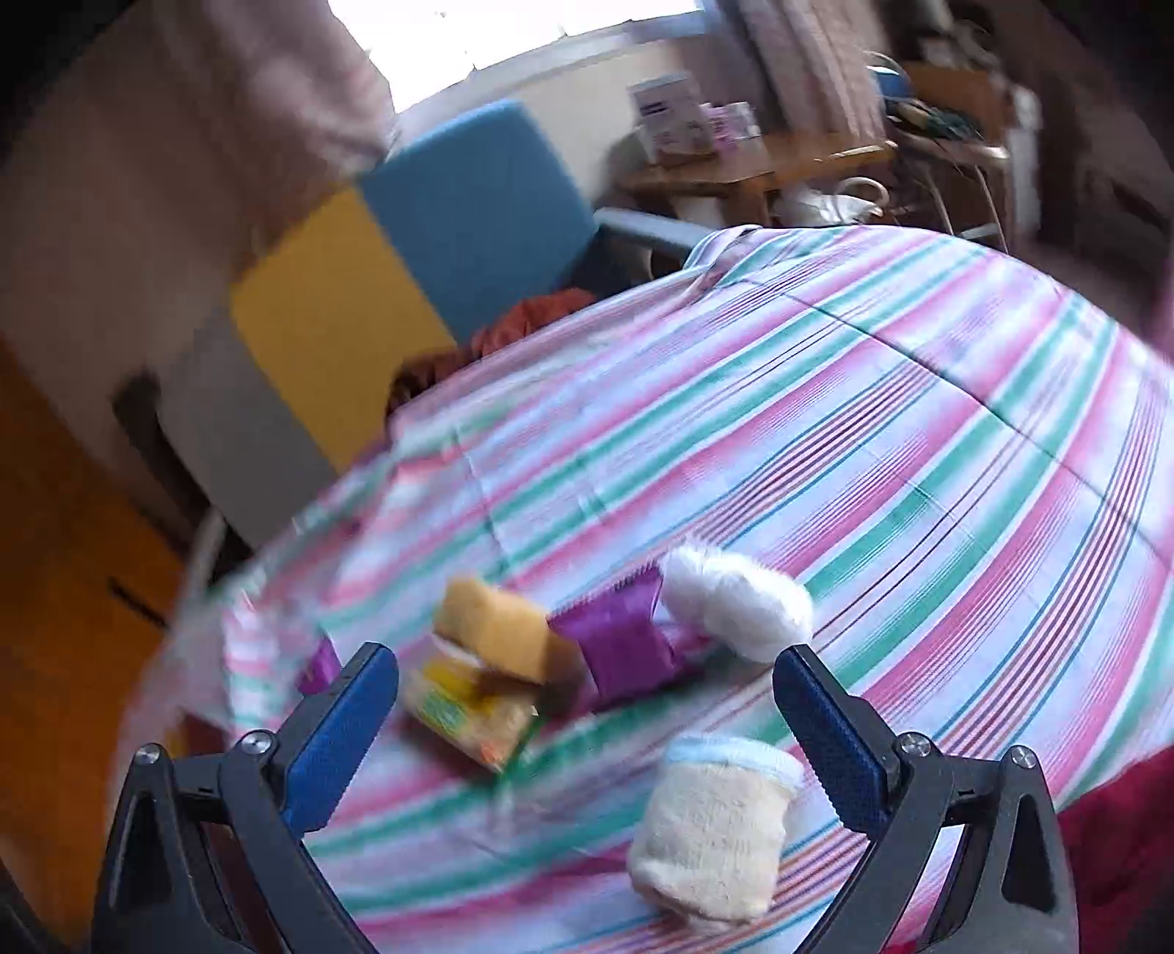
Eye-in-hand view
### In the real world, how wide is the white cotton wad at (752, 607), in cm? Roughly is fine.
4 cm

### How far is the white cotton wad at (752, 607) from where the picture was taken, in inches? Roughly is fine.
7 in

